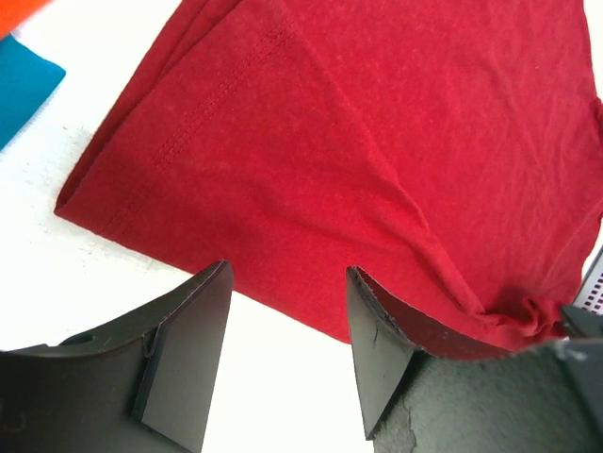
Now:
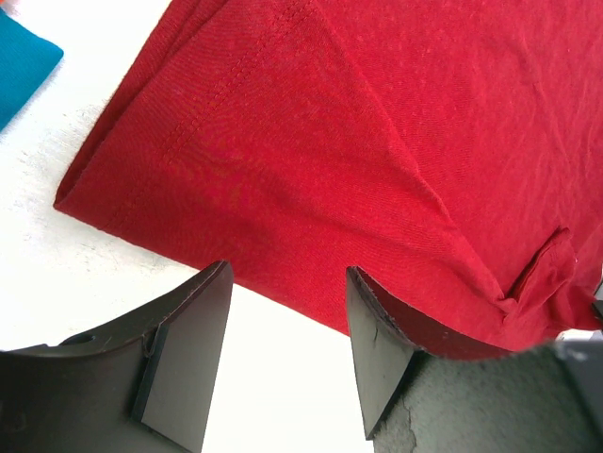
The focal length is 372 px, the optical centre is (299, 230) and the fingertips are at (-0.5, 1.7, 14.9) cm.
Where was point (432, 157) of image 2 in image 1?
[411, 167]
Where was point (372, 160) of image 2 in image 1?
[353, 170]
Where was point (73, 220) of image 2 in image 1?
[72, 225]
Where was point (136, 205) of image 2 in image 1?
[131, 211]
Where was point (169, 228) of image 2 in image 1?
[161, 233]
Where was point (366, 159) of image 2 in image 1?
[348, 168]
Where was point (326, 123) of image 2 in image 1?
[308, 135]
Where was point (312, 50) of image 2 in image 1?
[293, 68]
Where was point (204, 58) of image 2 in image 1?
[194, 77]
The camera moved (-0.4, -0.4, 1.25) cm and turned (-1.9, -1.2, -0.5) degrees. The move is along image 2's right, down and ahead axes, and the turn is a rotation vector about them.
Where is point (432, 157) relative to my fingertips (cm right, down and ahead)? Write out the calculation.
In image 1: (411, 167)
Lens distortion: small, but there's too little parallax to triangulate reliably
Estimated depth: about 25.3 cm
Right of the camera = (x - centre x) * depth / focal length = (432 - 299) * 25.3 / 372 = 9.0 cm
Down from the camera = (y - centre y) * depth / focal length = (157 - 230) * 25.3 / 372 = -5.0 cm
From the fingertips = (right, down, depth) - fingertips = (9.0, -5.0, 25.3) - (-0.5, 1.7, 14.9) = (9.5, -6.7, 10.4) cm
Would closing now pinch that exact spot? no
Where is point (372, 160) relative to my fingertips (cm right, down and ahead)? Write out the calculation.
In image 1: (353, 170)
Lens distortion: small, but there's too little parallax to triangulate reliably
Estimated depth: about 20.7 cm
Right of the camera = (x - centre x) * depth / focal length = (372 - 299) * 20.7 / 372 = 4.1 cm
Down from the camera = (y - centre y) * depth / focal length = (160 - 230) * 20.7 / 372 = -3.9 cm
From the fingertips = (right, down, depth) - fingertips = (4.1, -3.9, 20.7) - (-0.5, 1.7, 14.9) = (4.6, -5.6, 5.8) cm
Would closing now pinch that exact spot? no
